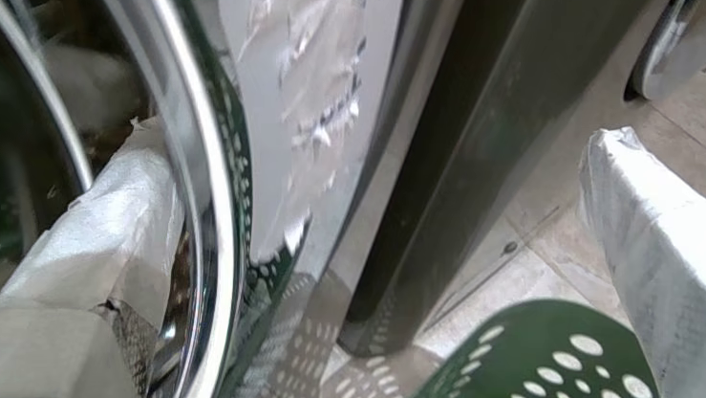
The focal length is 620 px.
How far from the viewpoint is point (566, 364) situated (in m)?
0.45

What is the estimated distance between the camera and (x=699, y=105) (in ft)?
3.39

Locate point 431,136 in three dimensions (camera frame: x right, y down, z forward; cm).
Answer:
(4.2, -3.5, 34.2)

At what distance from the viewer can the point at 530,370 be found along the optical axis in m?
0.48

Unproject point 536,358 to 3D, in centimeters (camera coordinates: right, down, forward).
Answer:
(13.4, 11.6, 46.5)

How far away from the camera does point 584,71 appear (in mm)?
352

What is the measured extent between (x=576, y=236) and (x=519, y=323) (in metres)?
0.45

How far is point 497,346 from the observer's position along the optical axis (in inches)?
18.52

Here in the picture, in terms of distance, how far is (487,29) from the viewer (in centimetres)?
27.6

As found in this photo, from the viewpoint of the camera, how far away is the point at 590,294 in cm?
80.6

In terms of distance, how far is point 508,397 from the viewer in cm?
51.6

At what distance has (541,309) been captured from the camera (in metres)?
0.42

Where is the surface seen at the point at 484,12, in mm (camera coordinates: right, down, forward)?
(57, -81, 268)
